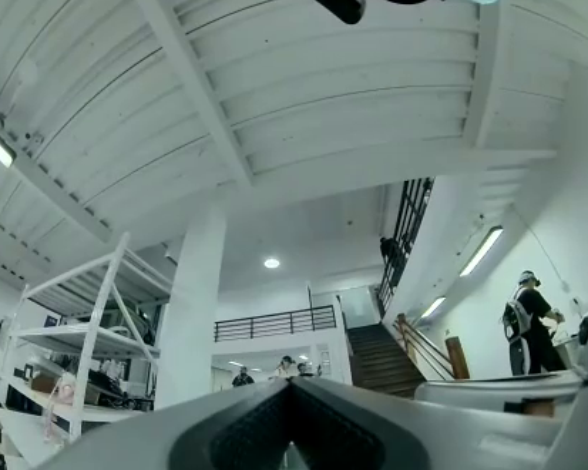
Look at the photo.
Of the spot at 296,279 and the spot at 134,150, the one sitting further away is the spot at 296,279.
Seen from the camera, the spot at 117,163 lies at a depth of 1.64 meters.
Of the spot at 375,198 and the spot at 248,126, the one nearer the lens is the spot at 248,126.
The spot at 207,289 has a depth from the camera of 1.39 meters.
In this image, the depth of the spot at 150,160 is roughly 1.70 meters.
